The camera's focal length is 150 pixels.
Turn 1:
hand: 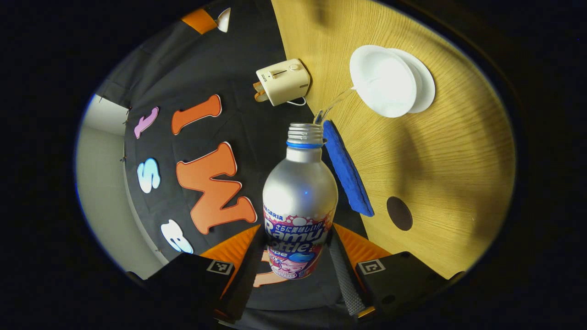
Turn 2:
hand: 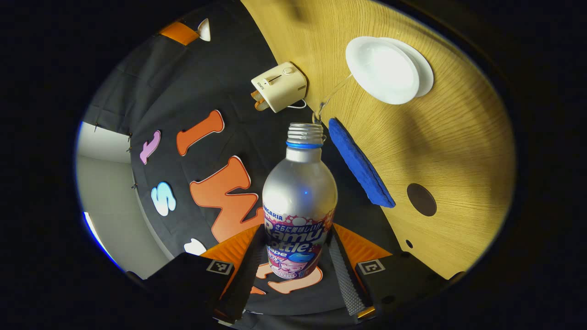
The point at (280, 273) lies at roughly 12.1 centimeters from the camera.
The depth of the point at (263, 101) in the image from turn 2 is 47.8 centimeters.
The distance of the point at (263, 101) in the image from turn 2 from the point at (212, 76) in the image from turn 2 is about 34.6 centimeters.
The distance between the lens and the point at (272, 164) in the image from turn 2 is 57.3 centimeters.
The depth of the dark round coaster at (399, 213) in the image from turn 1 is 24.1 centimeters.
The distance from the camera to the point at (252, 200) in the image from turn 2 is 53.3 centimeters.
